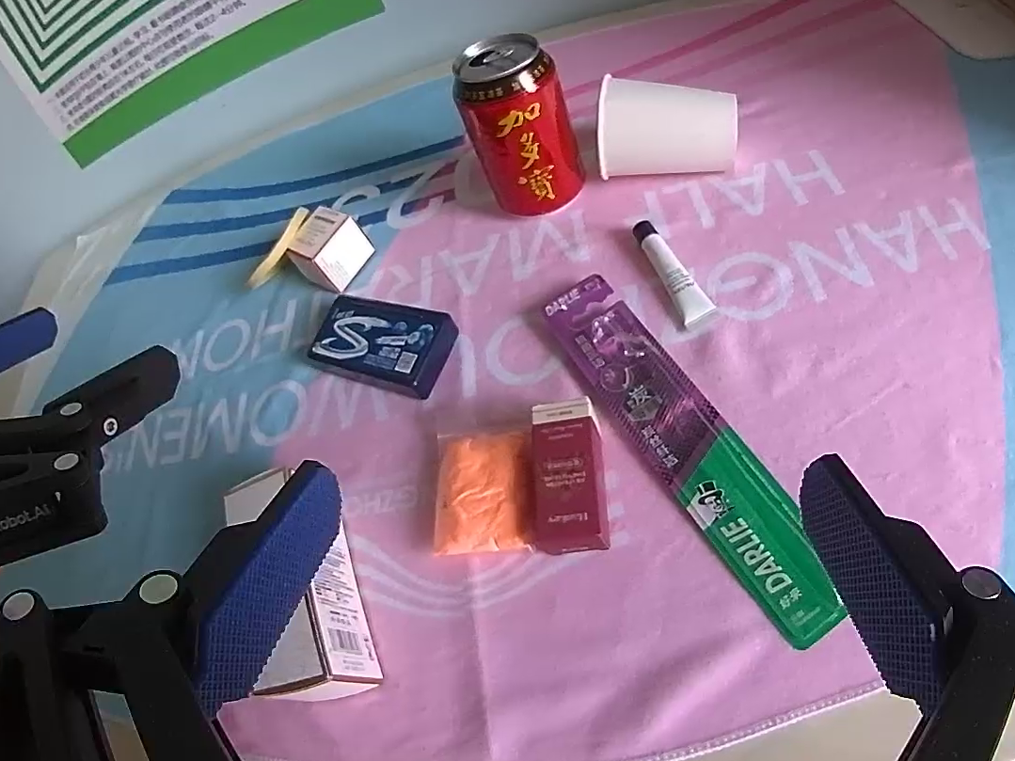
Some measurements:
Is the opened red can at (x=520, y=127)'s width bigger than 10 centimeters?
No.
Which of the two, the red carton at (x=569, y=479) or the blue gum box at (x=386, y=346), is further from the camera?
The blue gum box.
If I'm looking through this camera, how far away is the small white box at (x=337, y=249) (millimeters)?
Approximately 378 millimeters.
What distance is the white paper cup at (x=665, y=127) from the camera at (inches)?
Approximately 13.6 inches.
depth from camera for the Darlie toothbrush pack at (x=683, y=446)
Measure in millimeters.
Approximately 271 millimeters.
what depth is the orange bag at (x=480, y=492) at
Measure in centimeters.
Approximately 26.5 centimeters.
